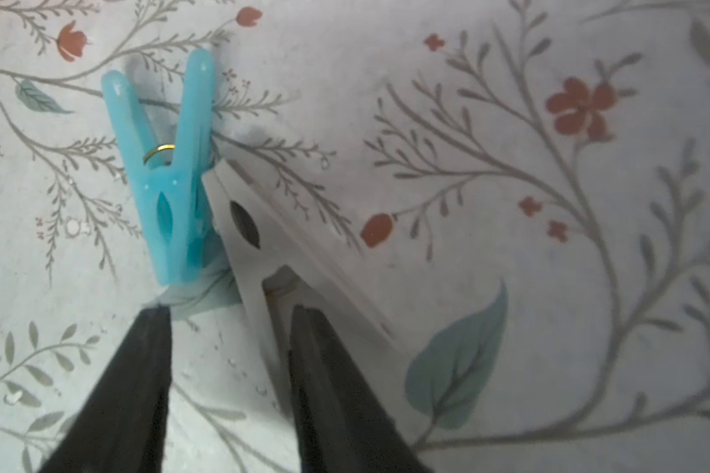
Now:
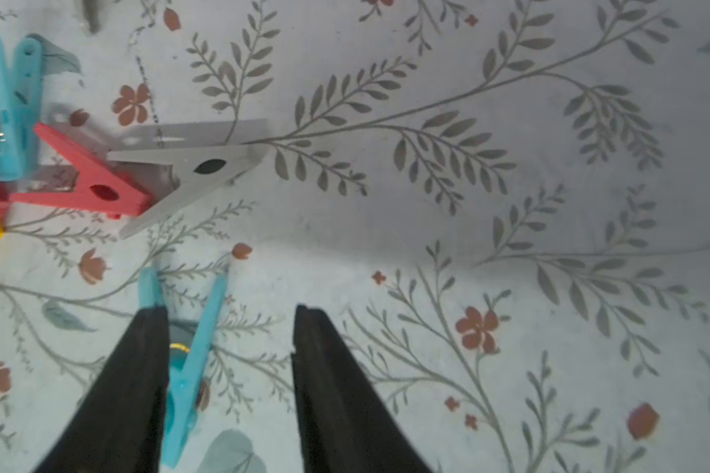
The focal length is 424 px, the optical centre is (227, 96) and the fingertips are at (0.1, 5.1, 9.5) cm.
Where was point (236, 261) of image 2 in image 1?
[241, 29]
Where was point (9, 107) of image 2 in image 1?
out of view
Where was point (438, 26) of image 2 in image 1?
out of view
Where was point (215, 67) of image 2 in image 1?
out of view
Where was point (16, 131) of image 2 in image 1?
out of view
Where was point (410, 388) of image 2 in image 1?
[469, 184]
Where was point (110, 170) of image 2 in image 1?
out of view
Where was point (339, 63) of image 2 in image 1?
out of view
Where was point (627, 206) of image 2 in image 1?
out of view
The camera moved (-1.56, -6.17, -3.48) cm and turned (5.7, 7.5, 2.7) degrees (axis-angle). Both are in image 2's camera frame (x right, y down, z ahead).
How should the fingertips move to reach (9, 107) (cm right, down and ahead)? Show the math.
Match in image 1: out of view, so can't triangulate
Estimated depth ≈ 16.3 cm
Right of the camera = (x - centre x) × depth / focal length = (9 - 227) × 16.3 / 424 = -8.4 cm
Down from the camera = (y - centre y) × depth / focal length = (107 - 96) × 16.3 / 424 = 0.4 cm
From the fingertips = (right, down, depth) - fingertips = (-8.4, 0.4, 16.3) - (0.1, 5.1, 9.5) = (-8.5, -4.7, 6.8) cm
Between the fingers? no
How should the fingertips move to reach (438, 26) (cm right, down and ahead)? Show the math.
Match in image 1: out of view, so can't triangulate
Estimated depth ≈ 15.8 cm
Right of the camera ≈ 7.9 cm
Down from the camera ≈ -2.4 cm
From the fingertips = (right, down, depth) - fingertips = (7.9, -2.4, 15.8) - (0.1, 5.1, 9.5) = (7.8, -7.5, 6.3) cm
Between the fingers? no
